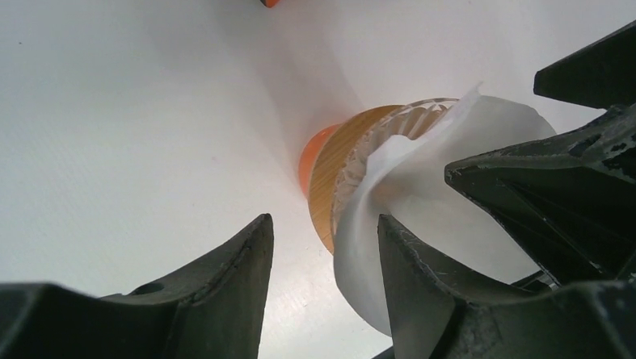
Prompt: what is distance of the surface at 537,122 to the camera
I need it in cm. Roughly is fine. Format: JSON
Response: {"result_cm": 14}

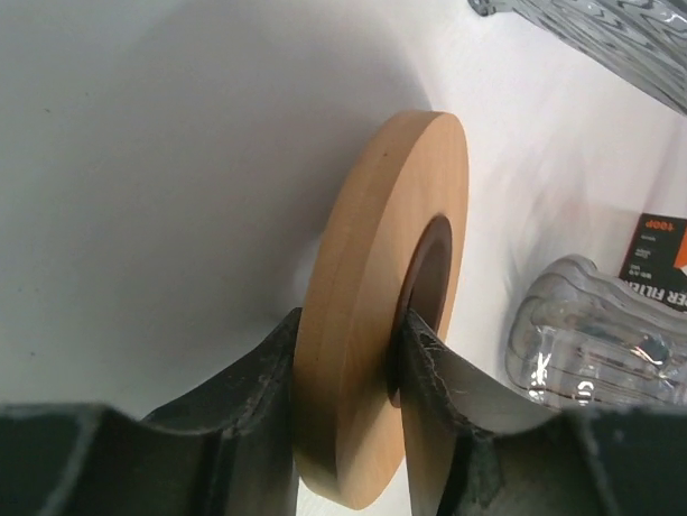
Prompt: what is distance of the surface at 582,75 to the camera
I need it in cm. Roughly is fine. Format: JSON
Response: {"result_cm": 28}

